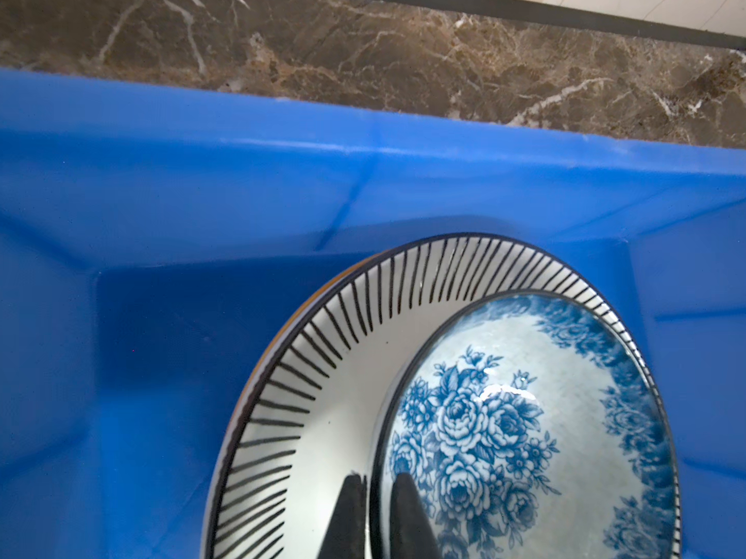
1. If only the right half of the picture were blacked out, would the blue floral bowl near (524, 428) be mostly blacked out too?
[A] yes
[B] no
[A]
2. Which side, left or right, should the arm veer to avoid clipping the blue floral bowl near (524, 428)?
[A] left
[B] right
[A]
